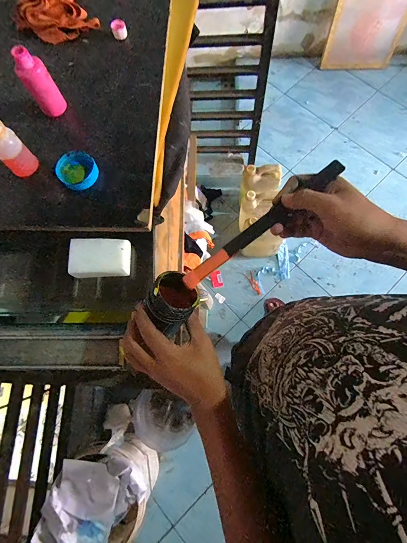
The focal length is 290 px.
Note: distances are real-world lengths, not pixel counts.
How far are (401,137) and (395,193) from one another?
366 millimetres

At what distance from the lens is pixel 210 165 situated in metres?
1.515

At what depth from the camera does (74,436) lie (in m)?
1.073

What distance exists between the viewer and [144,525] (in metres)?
1.128

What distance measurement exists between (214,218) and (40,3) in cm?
107.1

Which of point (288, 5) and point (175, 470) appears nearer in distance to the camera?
point (175, 470)

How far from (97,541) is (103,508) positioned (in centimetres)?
9.5

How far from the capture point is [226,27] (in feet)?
5.875

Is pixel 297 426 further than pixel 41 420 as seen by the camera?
No

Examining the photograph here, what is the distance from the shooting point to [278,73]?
179.4cm

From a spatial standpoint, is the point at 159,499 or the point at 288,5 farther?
the point at 288,5

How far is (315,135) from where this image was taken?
1.647 m

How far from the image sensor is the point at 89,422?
1.135 m

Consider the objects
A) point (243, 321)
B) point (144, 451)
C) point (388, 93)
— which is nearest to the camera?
point (144, 451)

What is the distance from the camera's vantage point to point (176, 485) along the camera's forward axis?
123.4 cm

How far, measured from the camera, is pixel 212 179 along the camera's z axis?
1.553m

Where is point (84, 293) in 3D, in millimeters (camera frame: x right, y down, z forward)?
(-256, 48, 620)

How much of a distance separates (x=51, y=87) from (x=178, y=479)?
4.711ft

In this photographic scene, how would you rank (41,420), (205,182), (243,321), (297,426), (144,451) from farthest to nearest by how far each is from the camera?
(205,182), (243,321), (144,451), (41,420), (297,426)

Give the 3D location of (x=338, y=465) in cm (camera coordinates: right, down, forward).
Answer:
(10.0, 14.3, 21.3)

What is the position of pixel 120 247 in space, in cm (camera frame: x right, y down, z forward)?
(-13.2, -3.8, 45.8)

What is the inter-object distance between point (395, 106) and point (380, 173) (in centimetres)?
47.8

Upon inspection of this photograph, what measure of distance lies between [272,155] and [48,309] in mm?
1467
